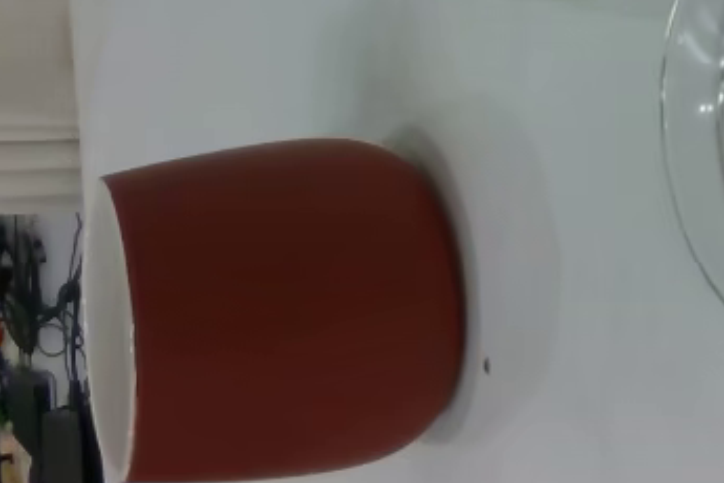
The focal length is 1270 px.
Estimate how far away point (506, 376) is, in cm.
32.9
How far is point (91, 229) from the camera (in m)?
0.356
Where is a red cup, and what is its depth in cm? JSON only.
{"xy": [273, 288], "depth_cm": 31.7}
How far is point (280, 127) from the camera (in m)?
0.496
